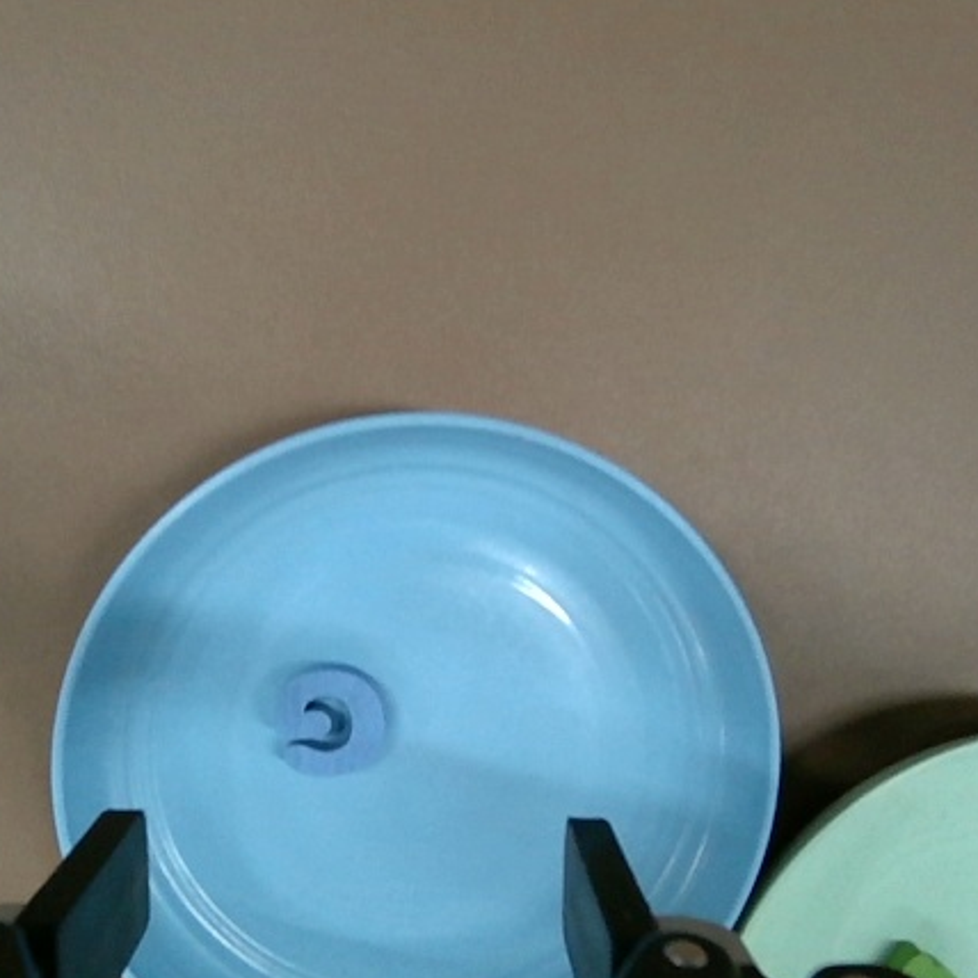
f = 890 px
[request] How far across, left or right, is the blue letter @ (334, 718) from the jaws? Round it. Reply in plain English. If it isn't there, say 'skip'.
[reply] 0.01 m to the left, roughly.
